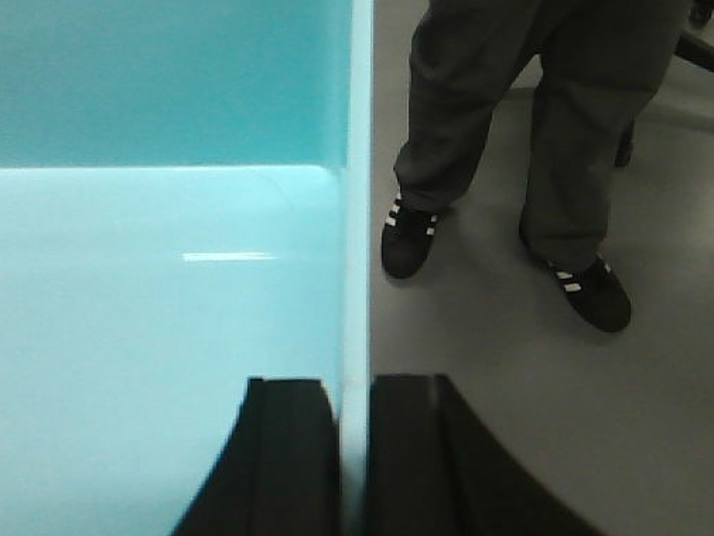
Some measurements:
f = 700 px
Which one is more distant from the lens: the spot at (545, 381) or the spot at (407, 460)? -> the spot at (545, 381)
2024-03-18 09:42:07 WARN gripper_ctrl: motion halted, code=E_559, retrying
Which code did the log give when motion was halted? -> The log gave the code E_559.
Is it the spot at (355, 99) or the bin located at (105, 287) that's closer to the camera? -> the spot at (355, 99)
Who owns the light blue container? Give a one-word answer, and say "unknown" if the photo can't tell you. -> Unknown
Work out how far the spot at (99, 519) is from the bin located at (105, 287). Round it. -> ~7 centimeters
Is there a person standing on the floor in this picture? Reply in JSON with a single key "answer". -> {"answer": "yes"}
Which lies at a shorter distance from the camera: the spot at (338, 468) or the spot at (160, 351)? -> the spot at (338, 468)
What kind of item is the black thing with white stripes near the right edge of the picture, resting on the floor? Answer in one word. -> Shoe
